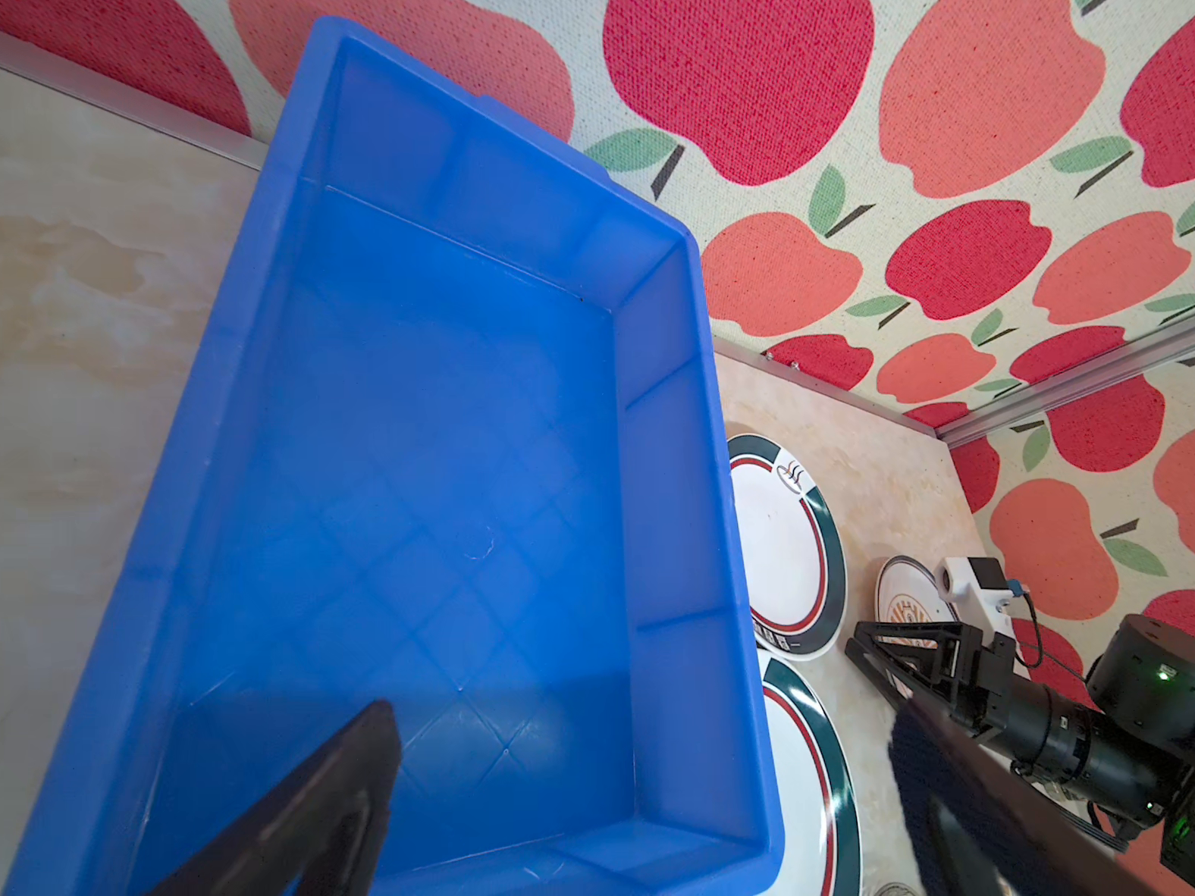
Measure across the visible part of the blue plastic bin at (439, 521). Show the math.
Physical size: about 24.3 cm
Edges: (164, 452), (757, 664)
Size in pixels = sqrt((757 - 164)^2 + (664 - 452)^2) = 630 px
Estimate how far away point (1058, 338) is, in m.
0.673
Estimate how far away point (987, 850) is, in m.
0.070
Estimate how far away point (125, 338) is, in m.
0.229
